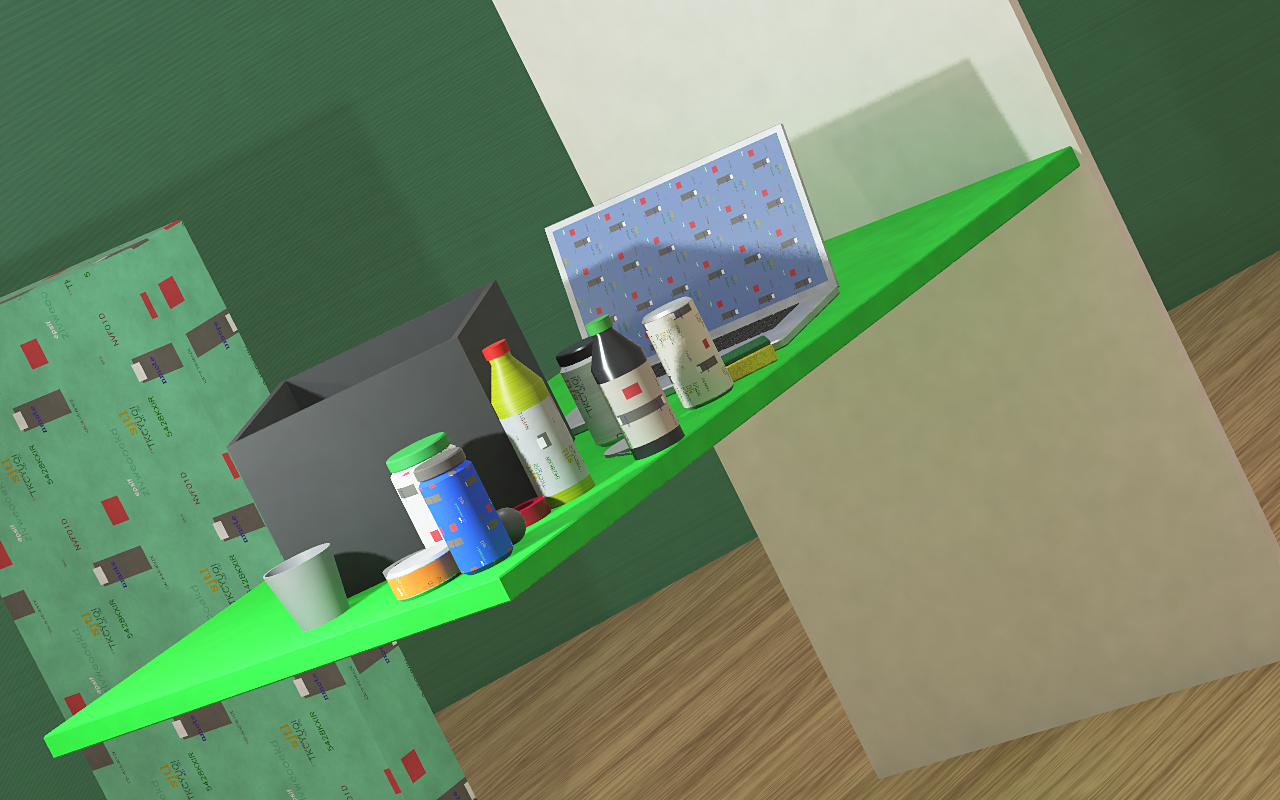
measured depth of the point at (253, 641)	562 centimeters
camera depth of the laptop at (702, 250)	613 centimeters
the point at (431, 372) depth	554 centimeters
